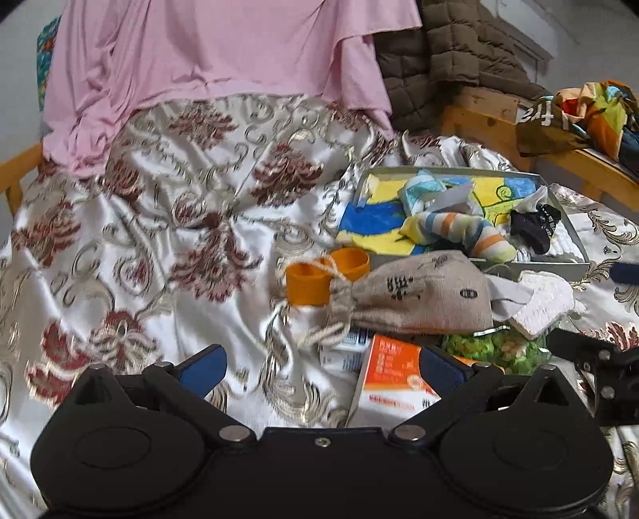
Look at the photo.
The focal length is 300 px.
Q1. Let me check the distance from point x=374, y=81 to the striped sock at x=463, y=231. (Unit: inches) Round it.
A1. Approx. 24 in

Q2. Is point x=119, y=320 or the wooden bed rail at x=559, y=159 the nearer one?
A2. Point x=119, y=320

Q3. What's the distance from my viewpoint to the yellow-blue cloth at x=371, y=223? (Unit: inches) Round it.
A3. Approx. 18 in

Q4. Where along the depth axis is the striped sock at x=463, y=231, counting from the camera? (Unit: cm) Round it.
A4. Approx. 35 cm

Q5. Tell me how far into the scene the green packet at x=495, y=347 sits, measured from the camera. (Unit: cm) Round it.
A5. Approx. 24 cm

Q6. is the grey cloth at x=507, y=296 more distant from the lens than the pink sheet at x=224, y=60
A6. No

